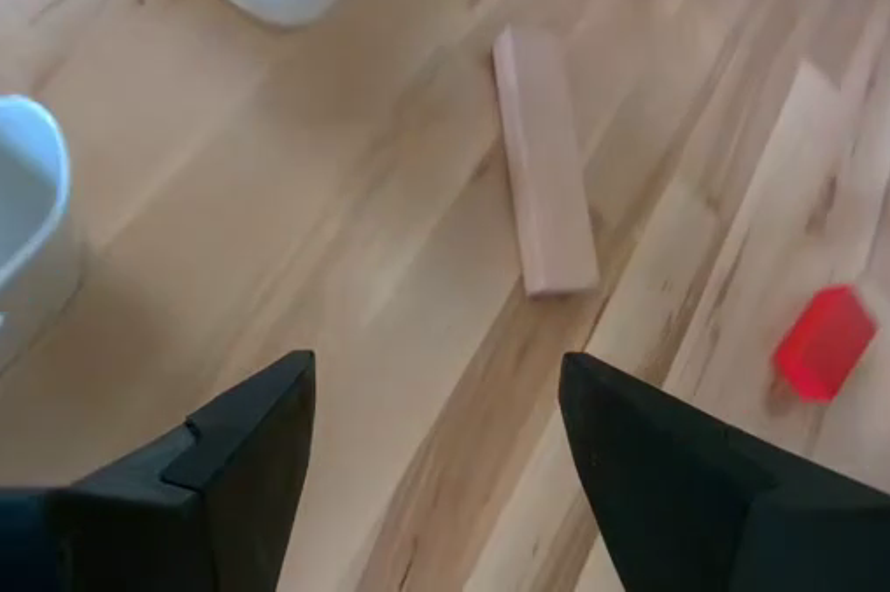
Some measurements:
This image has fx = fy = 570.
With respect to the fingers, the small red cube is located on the right.
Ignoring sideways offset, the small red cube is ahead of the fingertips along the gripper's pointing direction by 0.16 m.
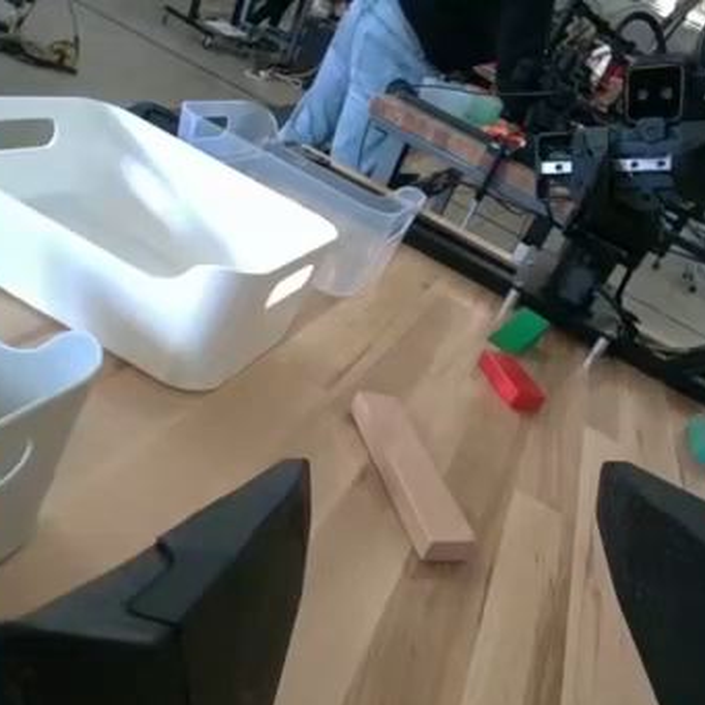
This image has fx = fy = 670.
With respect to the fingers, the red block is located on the right.
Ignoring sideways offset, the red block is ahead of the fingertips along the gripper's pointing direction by 0.38 m.
